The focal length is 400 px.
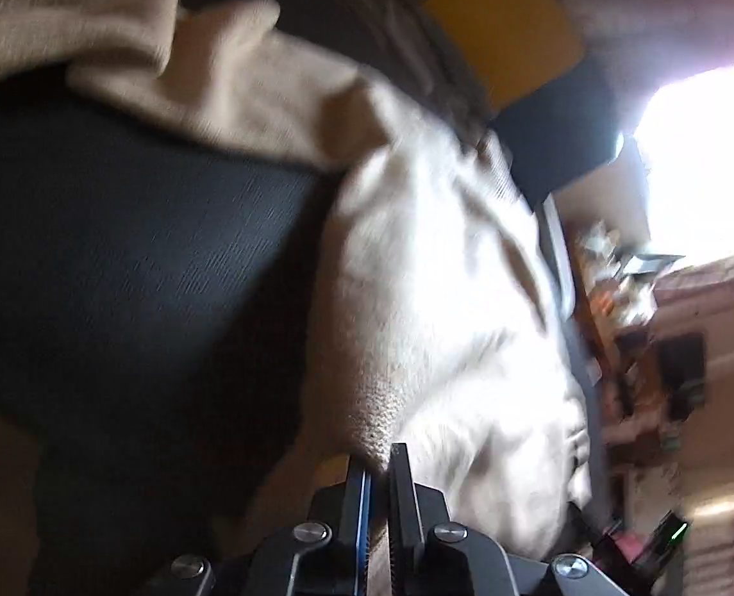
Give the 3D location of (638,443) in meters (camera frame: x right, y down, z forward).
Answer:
(2.131, 1.067, 2.394)

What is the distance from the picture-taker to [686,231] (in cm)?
143.3

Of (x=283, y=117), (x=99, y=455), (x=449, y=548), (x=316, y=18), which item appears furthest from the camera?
(x=316, y=18)

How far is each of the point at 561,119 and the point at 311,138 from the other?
1.019 m

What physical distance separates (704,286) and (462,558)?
210.8 centimetres

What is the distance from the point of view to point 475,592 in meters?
0.050

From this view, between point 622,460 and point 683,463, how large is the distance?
1.872 feet

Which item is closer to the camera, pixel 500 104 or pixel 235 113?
pixel 235 113

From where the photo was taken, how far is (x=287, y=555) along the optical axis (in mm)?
62

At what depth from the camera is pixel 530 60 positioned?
2.741 ft

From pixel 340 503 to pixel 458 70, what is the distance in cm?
93.4

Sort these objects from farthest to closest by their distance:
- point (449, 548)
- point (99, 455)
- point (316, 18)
point (316, 18) > point (99, 455) > point (449, 548)

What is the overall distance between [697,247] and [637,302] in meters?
0.459

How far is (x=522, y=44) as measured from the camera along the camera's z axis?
0.806m

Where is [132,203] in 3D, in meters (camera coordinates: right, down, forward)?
(-0.106, -0.046, 0.154)

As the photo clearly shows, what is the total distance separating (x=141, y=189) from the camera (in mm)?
159

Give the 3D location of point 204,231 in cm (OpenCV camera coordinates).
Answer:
(-7.8, -3.4, 17.9)

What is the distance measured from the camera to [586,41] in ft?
2.560

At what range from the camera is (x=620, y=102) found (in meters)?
0.900

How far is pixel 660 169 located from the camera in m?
1.288

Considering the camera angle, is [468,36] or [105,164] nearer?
[105,164]

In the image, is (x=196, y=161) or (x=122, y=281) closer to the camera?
(x=122, y=281)
